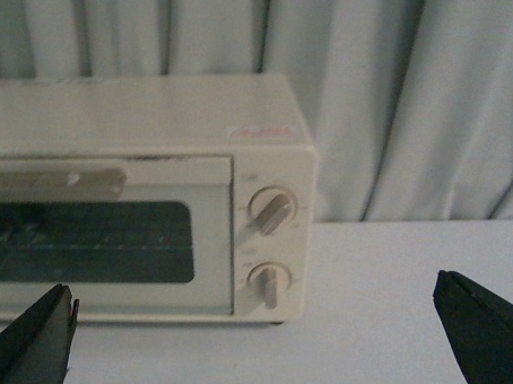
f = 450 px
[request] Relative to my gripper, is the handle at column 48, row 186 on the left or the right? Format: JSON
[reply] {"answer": "left"}
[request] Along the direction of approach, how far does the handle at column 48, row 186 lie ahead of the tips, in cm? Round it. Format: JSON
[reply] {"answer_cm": 20}
